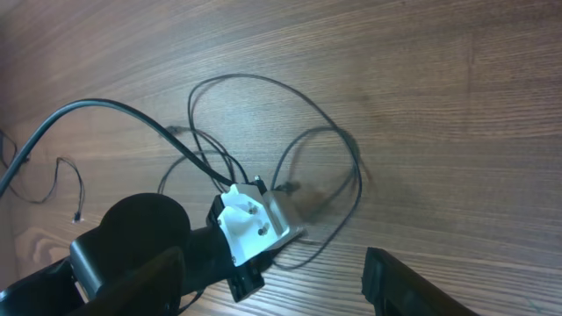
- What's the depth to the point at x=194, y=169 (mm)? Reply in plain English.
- The point at x=194, y=169 sits 451 mm from the camera.
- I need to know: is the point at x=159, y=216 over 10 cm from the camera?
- yes
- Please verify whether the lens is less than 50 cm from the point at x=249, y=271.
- yes
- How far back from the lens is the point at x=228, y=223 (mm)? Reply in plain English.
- The point at x=228, y=223 has a depth from the camera of 273 mm.
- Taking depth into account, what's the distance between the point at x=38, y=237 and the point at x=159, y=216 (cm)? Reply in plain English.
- The point at x=159, y=216 lies at a distance from the point at x=38, y=237 of about 77.7 cm.
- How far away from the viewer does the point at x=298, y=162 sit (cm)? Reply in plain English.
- Relative to the camera, the point at x=298, y=162 sits at a depth of 36.5 cm.
